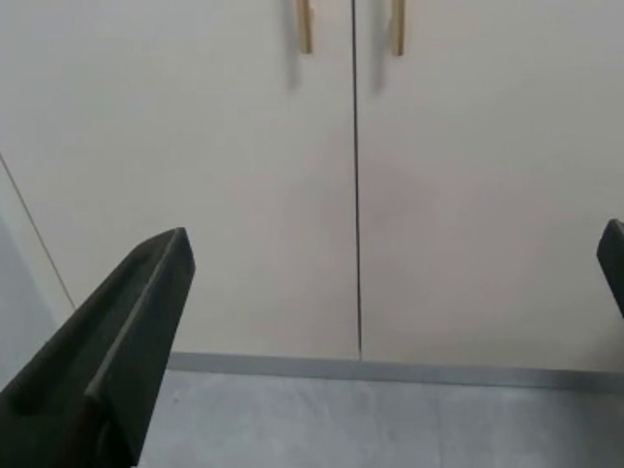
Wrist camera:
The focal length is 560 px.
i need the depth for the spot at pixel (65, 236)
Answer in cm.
69.3
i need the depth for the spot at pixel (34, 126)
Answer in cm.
60.6
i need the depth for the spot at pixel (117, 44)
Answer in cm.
53.9
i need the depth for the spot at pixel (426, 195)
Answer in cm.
59.4
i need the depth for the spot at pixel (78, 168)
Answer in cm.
63.1
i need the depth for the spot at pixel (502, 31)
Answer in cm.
48.0
